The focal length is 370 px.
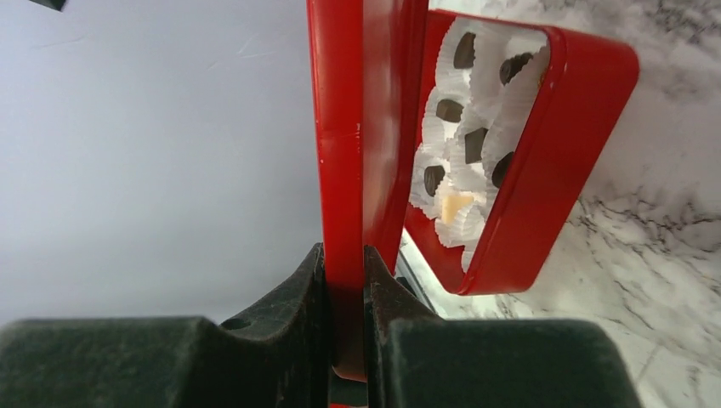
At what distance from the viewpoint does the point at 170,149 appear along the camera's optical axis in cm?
51.6

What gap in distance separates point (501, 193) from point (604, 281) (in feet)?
0.26

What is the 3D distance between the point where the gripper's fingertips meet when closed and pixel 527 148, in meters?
0.12

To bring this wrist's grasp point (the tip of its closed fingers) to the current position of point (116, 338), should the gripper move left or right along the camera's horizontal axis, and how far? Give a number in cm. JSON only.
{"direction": "left", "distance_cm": 1.7}

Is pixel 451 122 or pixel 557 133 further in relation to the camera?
pixel 451 122

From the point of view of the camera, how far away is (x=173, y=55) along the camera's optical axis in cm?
46.0

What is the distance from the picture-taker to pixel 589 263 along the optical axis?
0.23 m

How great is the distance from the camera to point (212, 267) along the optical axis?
2.063 ft

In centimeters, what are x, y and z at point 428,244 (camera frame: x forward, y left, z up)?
(33.5, -5.9, -3.5)

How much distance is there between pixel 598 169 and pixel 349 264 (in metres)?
0.20

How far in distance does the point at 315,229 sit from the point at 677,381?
1.720 ft

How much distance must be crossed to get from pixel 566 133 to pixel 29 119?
0.59 meters

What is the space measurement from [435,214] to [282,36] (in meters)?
0.31

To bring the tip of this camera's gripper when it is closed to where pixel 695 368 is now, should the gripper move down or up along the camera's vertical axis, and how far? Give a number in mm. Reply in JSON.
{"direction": "down", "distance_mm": 58}

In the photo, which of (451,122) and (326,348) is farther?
(451,122)

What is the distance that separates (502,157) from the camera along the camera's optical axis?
274mm

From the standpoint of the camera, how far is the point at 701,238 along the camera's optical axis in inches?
6.77

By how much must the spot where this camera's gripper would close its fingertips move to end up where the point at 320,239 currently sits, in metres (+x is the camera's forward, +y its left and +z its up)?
(0.508, 0.069, -0.040)

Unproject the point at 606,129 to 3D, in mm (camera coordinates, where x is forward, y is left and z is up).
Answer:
(213, -142, 45)

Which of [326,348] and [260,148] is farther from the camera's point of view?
[260,148]

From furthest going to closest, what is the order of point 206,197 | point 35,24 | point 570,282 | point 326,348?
point 206,197 → point 35,24 → point 570,282 → point 326,348

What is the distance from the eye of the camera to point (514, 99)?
271 millimetres

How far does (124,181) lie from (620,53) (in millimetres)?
580

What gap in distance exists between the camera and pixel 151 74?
1.522 ft

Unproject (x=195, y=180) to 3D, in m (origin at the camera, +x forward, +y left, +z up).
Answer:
(0.547, 0.249, 0.038)

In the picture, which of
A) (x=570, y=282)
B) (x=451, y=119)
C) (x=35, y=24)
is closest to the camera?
(x=570, y=282)

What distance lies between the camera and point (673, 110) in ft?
0.60
